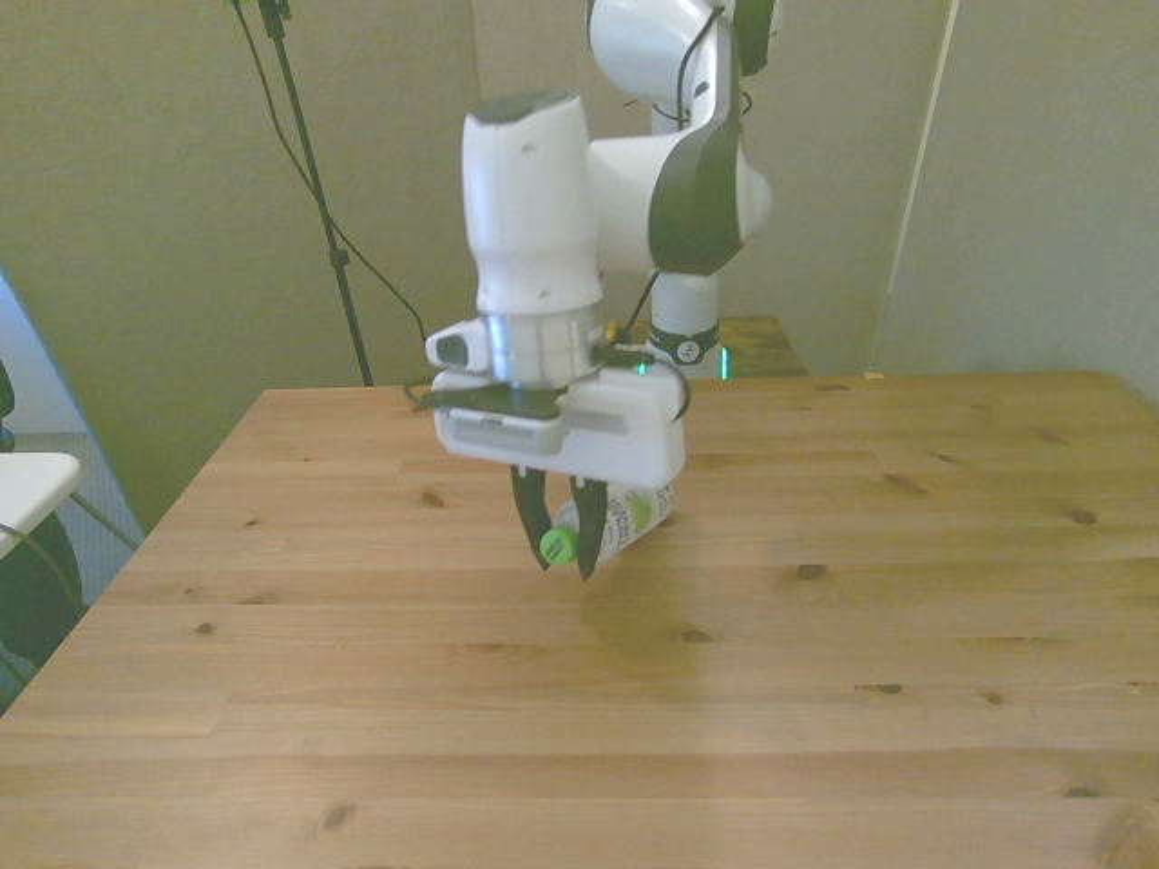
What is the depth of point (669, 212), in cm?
46.8
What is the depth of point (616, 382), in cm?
45.8
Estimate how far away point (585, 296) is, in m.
0.452
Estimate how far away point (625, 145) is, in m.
0.481
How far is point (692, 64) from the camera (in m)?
0.555
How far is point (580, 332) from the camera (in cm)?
45.7
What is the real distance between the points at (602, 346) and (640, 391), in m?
0.043
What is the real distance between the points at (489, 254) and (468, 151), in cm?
6.1
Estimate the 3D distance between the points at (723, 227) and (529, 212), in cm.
13.5
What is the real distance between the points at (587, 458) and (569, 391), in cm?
4.9
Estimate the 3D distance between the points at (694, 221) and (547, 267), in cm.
10.5
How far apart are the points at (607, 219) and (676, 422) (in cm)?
14.9
